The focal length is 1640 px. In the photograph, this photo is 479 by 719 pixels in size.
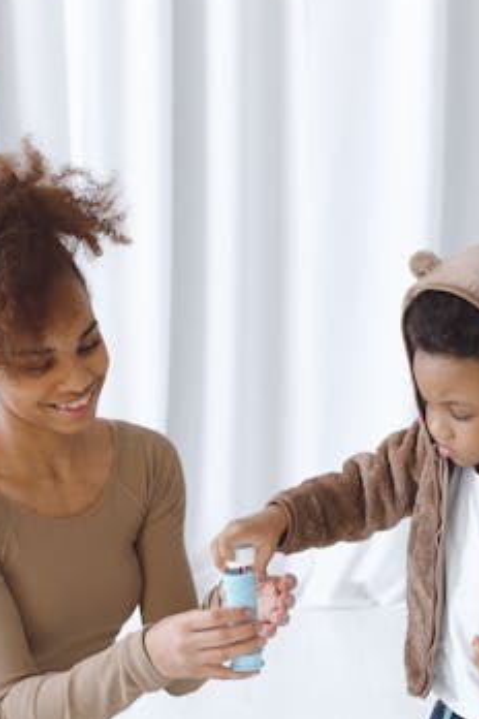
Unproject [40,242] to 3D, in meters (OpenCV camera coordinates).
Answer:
(-0.24, -0.14, 1.96)

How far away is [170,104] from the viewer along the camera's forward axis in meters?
3.65

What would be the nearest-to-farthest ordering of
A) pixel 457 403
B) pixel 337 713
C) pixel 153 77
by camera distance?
pixel 457 403 → pixel 337 713 → pixel 153 77

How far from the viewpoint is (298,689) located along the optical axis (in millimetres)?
3112

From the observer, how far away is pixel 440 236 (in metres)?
3.71

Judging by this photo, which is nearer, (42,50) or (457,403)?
(457,403)

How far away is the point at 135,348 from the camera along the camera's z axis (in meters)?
3.75

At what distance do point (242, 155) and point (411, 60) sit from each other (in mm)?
421

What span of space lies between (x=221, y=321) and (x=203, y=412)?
0.23m

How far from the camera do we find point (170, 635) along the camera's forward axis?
1.80 m

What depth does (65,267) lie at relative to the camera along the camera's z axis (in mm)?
1984

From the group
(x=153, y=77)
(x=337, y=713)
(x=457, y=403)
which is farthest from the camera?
(x=153, y=77)

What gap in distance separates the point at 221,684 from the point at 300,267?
1.05 meters

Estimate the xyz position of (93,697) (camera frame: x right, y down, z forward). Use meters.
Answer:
(-0.17, 0.39, 1.87)

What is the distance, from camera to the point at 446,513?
5.92ft

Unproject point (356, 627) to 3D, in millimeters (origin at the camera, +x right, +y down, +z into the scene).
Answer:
(252, 577, 3518)

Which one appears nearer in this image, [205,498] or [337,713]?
[337,713]

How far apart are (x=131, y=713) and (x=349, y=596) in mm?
847

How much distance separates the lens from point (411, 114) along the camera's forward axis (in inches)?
142

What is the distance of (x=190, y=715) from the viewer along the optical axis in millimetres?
2980

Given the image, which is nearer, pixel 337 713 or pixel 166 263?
pixel 337 713

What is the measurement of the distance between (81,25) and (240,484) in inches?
42.9

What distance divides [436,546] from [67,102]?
2.20m
